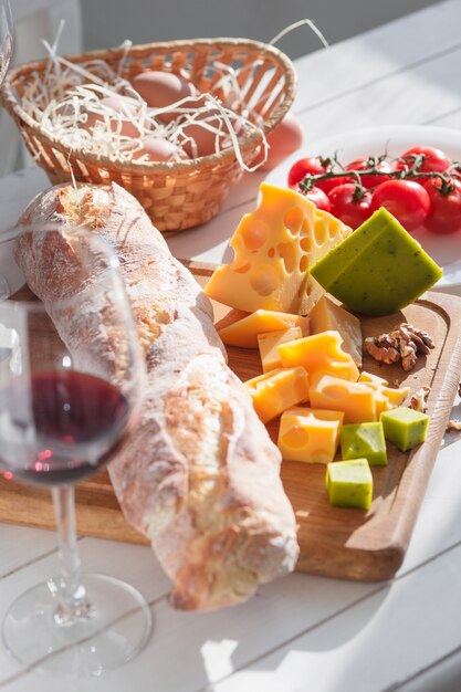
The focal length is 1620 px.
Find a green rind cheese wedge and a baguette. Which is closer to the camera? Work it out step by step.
Green rind cheese wedge: at (377, 268), depth ≈ 120.6 cm
Baguette: at (182, 409), depth ≈ 102.4 cm
Comparison: 102.4 < 120.6
Answer: baguette
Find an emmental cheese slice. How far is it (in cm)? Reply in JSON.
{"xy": [276, 254], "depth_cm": 120.7}
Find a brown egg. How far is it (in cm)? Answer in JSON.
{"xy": [163, 91], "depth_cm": 137.9}
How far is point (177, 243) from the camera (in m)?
1.34
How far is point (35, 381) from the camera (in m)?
0.92
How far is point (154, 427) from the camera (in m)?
1.01
